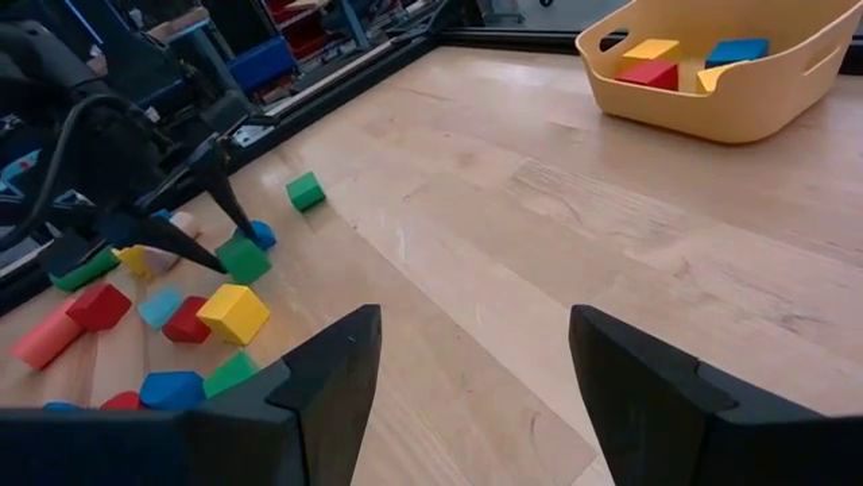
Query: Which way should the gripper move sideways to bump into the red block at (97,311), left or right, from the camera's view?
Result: Left
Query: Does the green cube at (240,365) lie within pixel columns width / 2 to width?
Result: No
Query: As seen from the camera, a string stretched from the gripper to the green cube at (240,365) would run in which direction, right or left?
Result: Left
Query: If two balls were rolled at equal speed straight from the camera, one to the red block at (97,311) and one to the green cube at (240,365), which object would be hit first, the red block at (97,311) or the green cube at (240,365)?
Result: The green cube
